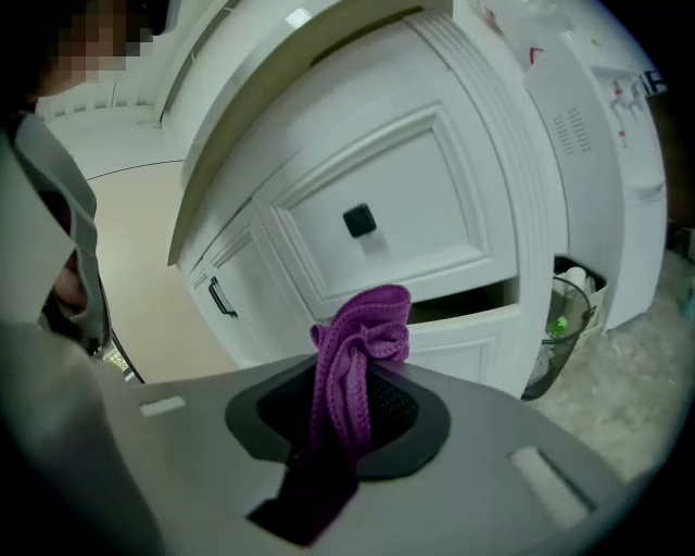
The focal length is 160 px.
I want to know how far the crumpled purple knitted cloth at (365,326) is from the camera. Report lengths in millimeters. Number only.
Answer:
98
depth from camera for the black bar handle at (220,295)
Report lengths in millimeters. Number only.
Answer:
405
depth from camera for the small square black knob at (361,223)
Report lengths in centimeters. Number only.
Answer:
16.8
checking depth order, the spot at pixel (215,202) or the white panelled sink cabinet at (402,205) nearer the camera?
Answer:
white panelled sink cabinet at (402,205)
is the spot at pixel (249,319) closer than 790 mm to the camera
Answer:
Yes.
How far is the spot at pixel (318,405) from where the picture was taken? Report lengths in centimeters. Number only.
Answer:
7.7
